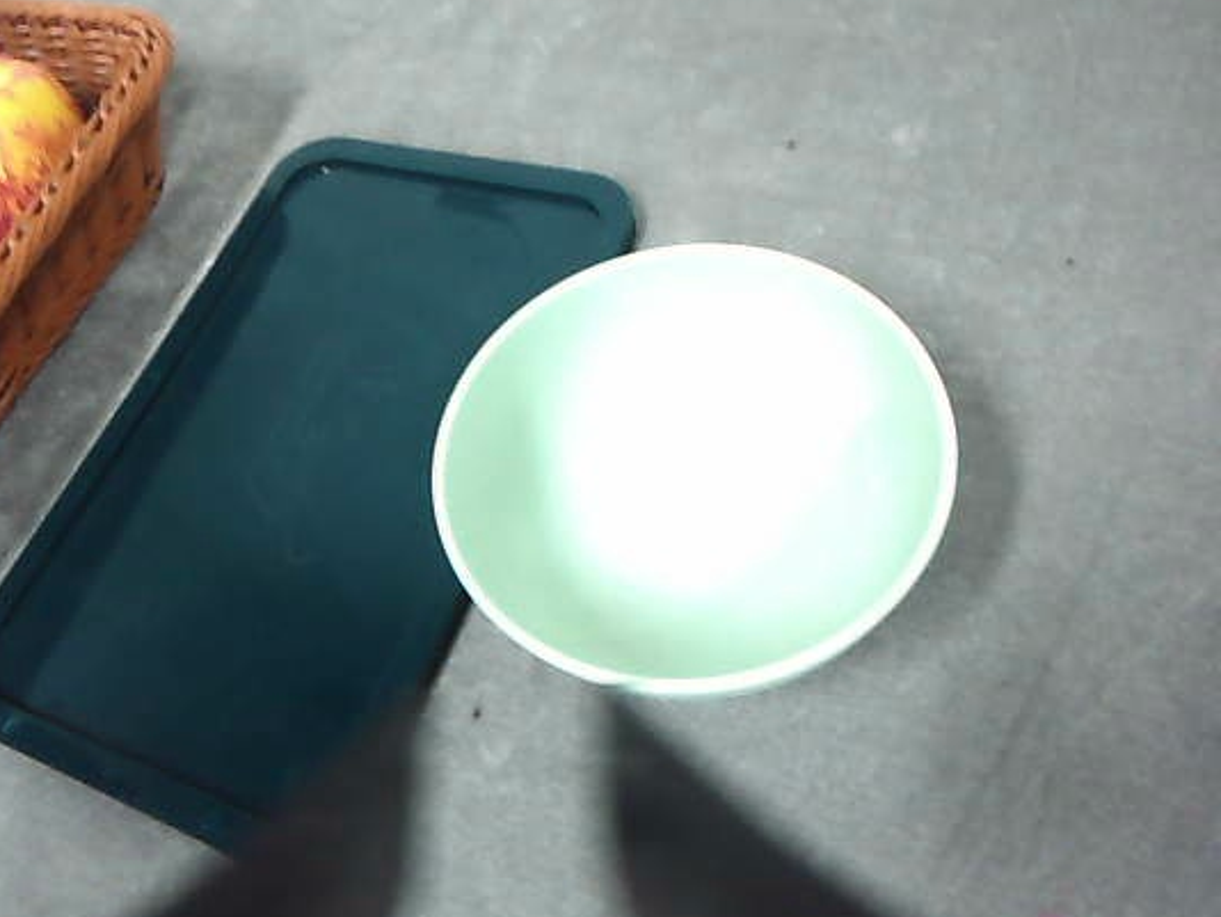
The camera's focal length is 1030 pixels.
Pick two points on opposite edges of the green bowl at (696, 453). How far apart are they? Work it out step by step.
Physical size: about 13.6 cm
Opposite edges: (433, 468), (956, 468)
Size in the image = 956 - 433 = 523 px
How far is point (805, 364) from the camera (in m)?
0.32
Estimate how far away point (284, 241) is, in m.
0.42
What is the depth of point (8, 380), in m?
0.41
